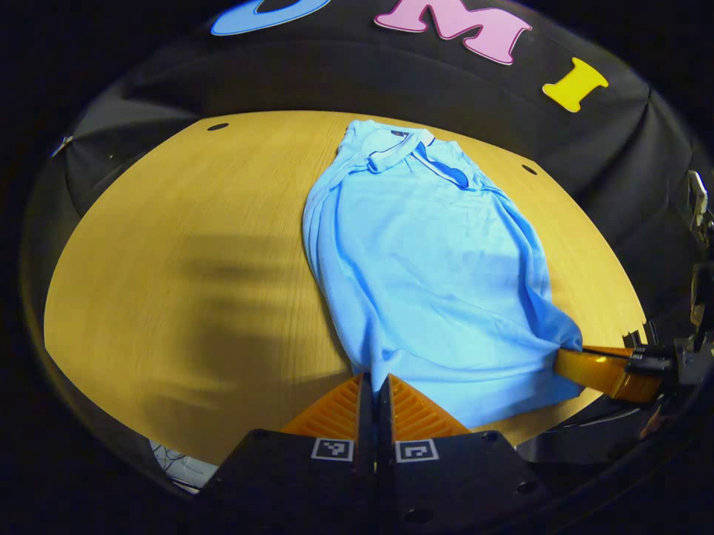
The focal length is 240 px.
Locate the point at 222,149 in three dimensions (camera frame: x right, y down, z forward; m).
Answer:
(-0.246, -0.238, 0.326)

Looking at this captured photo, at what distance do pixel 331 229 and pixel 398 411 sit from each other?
0.590 ft

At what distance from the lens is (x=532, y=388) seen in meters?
0.14

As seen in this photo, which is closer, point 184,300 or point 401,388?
point 401,388

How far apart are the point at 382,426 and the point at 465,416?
0.303 ft

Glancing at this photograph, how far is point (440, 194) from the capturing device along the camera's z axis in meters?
0.29

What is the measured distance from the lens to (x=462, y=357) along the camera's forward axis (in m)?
0.16

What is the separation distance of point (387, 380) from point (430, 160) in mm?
370

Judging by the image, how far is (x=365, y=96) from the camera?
0.45 m

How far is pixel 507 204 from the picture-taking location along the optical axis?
296mm

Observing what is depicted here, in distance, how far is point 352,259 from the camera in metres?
0.20

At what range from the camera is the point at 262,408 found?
0.404ft

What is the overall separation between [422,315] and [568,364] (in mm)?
150

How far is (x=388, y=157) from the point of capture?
12.40 inches

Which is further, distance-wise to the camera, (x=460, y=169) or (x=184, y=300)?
(x=460, y=169)

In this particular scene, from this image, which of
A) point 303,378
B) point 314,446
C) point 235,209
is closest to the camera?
point 314,446

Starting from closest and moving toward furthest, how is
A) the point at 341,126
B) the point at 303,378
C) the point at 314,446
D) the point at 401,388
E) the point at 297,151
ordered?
1. the point at 314,446
2. the point at 401,388
3. the point at 303,378
4. the point at 297,151
5. the point at 341,126

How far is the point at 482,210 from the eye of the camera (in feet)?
0.94

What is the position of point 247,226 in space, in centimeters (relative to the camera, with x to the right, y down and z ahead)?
(-11.1, -4.7, 22.0)

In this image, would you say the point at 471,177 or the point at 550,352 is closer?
the point at 550,352

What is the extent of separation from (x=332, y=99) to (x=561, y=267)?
2.115 ft

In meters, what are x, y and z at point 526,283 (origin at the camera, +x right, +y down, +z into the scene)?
(0.182, 0.019, 0.210)

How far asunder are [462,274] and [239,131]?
0.52 meters
